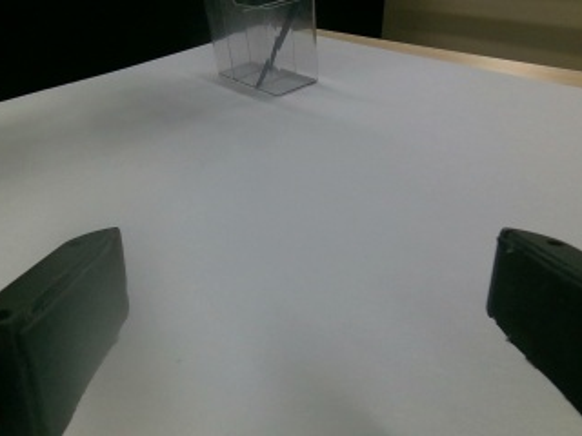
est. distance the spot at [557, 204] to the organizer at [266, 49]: 11.1 inches
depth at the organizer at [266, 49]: 15.2 inches
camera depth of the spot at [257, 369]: 6.5 inches
